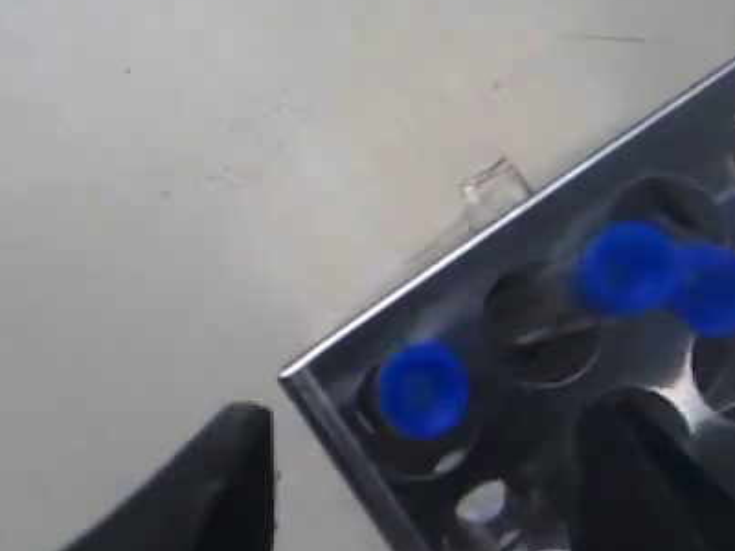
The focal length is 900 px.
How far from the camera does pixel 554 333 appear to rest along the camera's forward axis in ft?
0.49

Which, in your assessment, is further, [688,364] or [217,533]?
[688,364]

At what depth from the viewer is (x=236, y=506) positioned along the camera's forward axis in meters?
0.10

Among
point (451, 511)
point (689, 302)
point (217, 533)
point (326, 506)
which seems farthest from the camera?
point (326, 506)

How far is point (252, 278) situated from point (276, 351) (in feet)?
0.07

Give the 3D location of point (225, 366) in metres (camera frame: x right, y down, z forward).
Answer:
(-0.036, 0.023, 0.235)

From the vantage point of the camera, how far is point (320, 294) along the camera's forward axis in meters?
0.24

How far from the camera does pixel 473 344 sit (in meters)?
0.15

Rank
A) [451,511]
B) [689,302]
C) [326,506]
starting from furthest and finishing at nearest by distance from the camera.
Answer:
[326,506], [451,511], [689,302]

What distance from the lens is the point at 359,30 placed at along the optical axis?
0.789ft

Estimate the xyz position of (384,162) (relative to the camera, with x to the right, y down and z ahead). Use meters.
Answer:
(0.005, -0.030, 0.238)

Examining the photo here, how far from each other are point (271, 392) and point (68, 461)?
0.05 metres

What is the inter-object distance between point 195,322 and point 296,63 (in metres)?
0.07

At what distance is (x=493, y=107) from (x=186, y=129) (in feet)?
0.27

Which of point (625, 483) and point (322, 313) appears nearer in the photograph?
point (625, 483)

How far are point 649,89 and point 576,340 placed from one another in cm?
11.7

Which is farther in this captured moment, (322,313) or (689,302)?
(322,313)

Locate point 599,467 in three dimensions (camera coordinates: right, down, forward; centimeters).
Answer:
(2.8, 2.3, 10.9)

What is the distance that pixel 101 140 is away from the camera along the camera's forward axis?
238 mm

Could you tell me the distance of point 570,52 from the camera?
0.790ft

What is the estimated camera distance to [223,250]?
23.7 centimetres

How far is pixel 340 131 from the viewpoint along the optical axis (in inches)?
9.40

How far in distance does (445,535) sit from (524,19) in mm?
148
